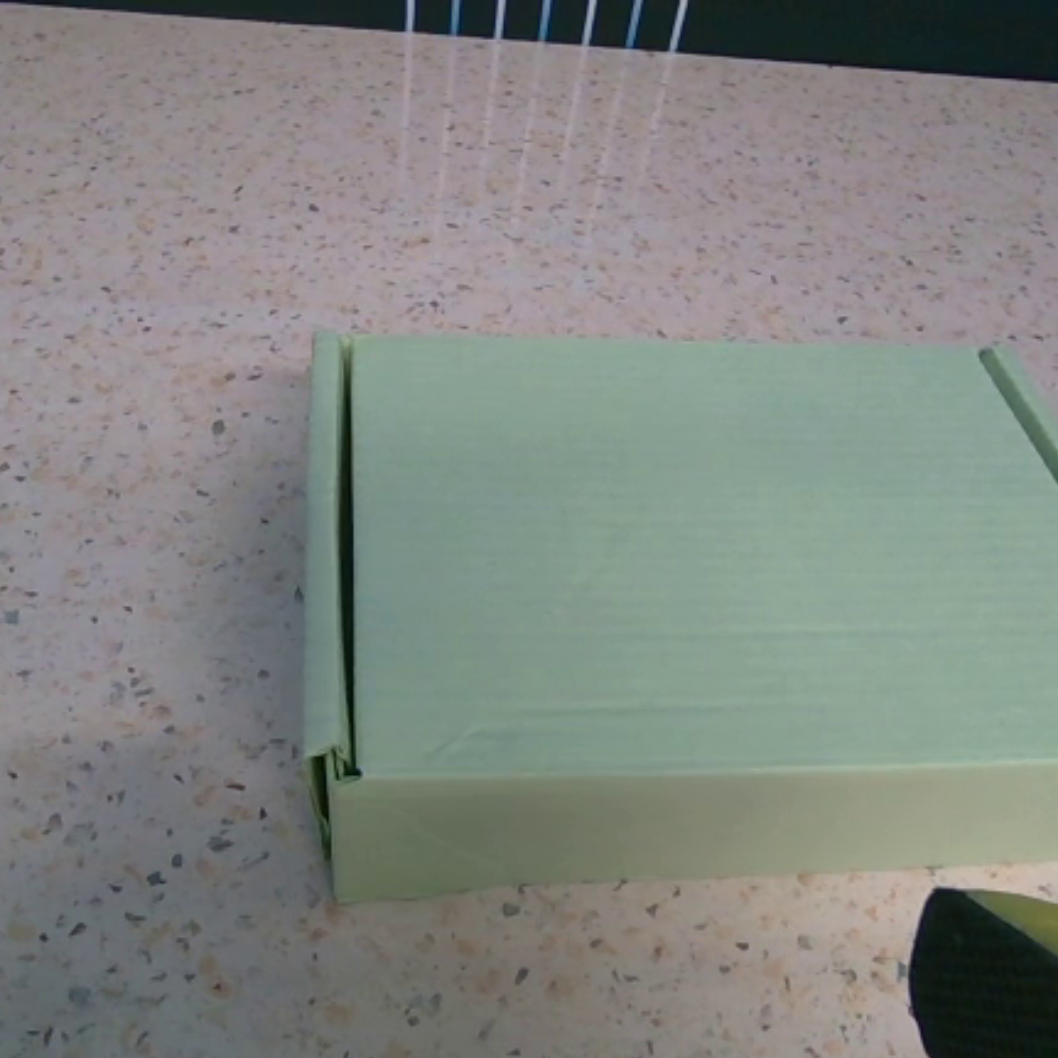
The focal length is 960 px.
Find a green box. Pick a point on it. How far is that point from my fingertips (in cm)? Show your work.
Where the fingertips would meet: at (447, 938), depth ≈ 9.3 cm
Green box: at (730, 612), depth ≈ 16.1 cm
Ahead = object depth - fingertip depth = 16.1 - 9.3 = 6.8 cm
Right of the fingertips ≈ 4.9 cm
Down from the fingertips ≈ -3.0 cm
Distance = sqrt(ahead^2 + right^2 + down^2) = sqrt(6.8^2 + 4.9^2 + (-3.0)^2) = 8.9 cm
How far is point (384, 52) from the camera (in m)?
0.379
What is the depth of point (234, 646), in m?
0.198
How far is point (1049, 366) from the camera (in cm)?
27.8
